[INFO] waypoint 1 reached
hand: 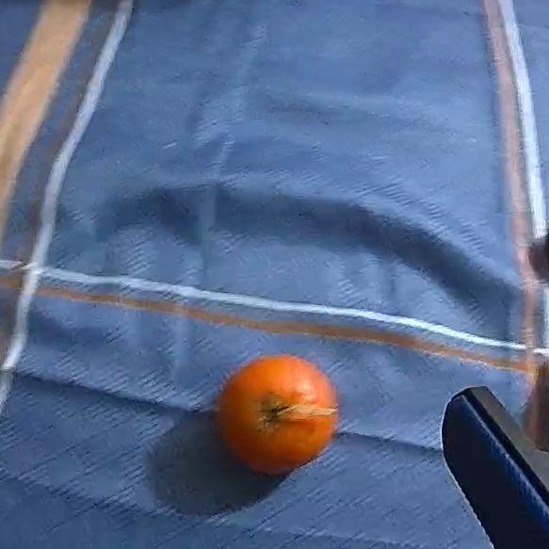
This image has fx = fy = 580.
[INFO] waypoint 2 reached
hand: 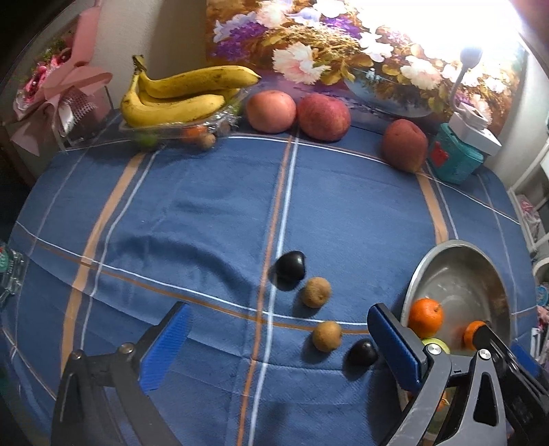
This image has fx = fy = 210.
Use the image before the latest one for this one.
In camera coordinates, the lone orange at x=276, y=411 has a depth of 16.1 centimeters.
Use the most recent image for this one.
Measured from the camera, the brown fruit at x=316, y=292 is 16.6 centimeters away.
